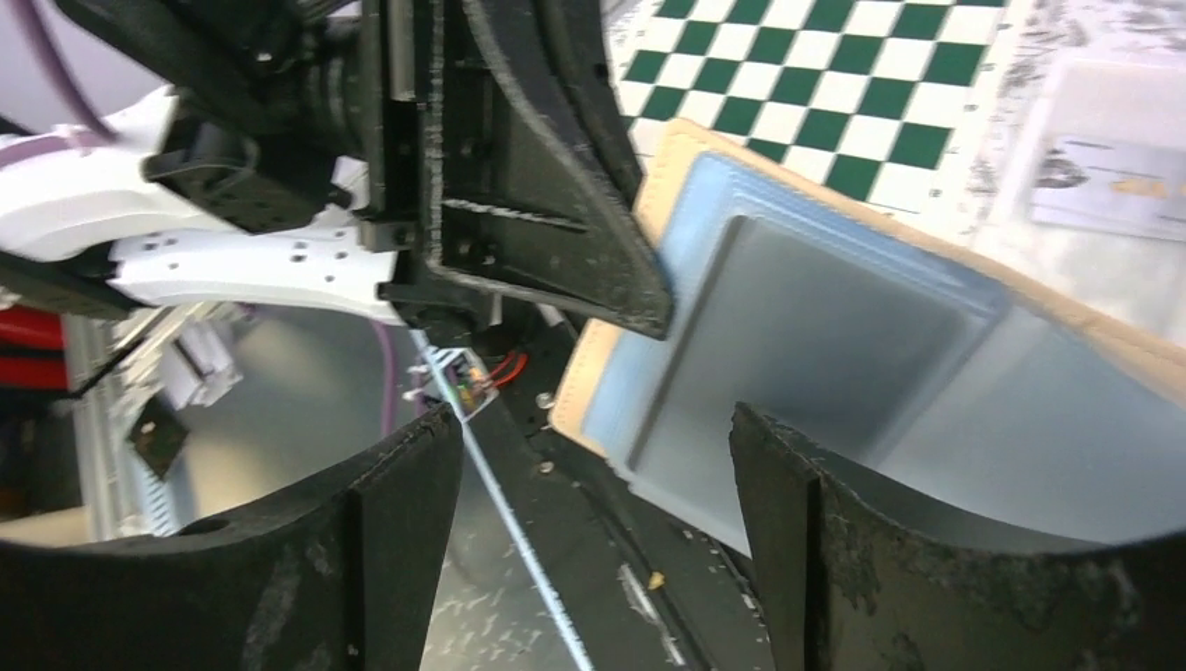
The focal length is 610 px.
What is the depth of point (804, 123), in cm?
49.4
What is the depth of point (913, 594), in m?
0.063
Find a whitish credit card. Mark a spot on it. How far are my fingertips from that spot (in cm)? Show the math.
Where the fingertips would meet: pixel (595, 417), depth: about 14.9 cm
Whitish credit card: pixel (1109, 185), depth: about 38.6 cm
Ahead = object depth - fingertip depth = 38.6 - 14.9 = 23.7 cm
Right of the fingertips: about 33.0 cm
Down from the fingertips: about -12.0 cm
Distance = sqrt(ahead^2 + right^2 + down^2) = sqrt(23.7^2 + 33.0^2 + (-12.0)^2) = 42.4 cm
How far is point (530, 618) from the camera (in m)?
0.448
